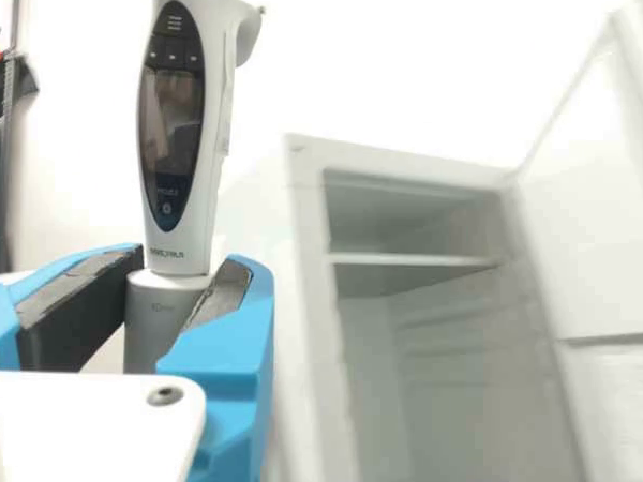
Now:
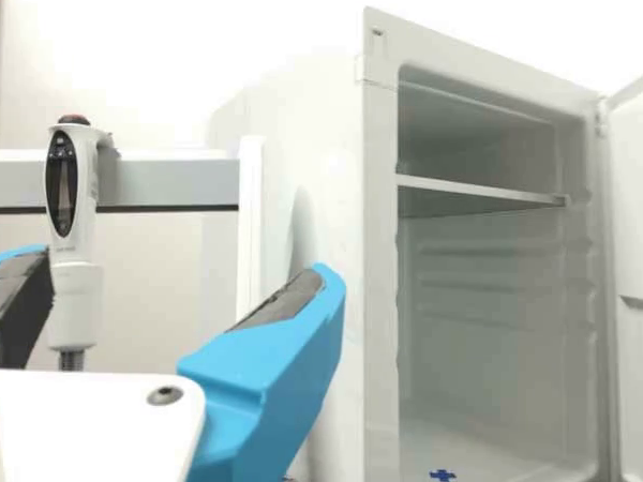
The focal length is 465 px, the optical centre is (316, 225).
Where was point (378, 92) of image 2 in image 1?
[303, 192]
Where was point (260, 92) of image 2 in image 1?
[227, 203]
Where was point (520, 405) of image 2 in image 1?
[502, 462]
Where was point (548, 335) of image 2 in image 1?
[512, 388]
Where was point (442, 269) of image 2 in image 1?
[416, 339]
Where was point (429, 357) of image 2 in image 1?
[419, 429]
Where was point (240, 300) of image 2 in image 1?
hidden
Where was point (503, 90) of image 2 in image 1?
[417, 177]
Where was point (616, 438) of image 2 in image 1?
[590, 481]
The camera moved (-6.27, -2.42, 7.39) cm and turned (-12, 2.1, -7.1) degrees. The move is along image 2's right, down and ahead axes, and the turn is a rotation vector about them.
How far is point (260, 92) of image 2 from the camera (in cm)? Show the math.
In image 1: (227, 203)
Lens distortion: small
Corrected for the turn = (227, 203) rotated by (12, -2.1, 7.1) degrees = (215, 90)
Parallax in x = 215 − 260 = -45 px
Pixels from centre = 215 − 316 = -101 px
Depth = (focal length × move right − pixels from centre × move ahead) ÷ parallax = (465 × (-6.27) − (-101) × 7.39) ÷ (-45) = (-2915.55 − (-746.39)) ÷ (-45) = -2169.16 ÷ (-45) = 48.2 cm
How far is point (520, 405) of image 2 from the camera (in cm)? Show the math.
In image 1: (502, 462)
Lens distortion: small
Corrected for the turn = (502, 462) rotated by (12, -2.1, 7.1) degrees = (446, 365)
Parallax in x = 446 − 520 = -74 px
Pixels from centre = 446 − 316 = 130 px
Depth = (focal length × move right − pixels from centre × move ahead) ÷ parallax = (465 × (-6.27) − 130 × 7.39) ÷ (-74) = (-2915.55 − 960.7) ÷ (-74) = -3876.25 ÷ (-74) = 52.4 cm
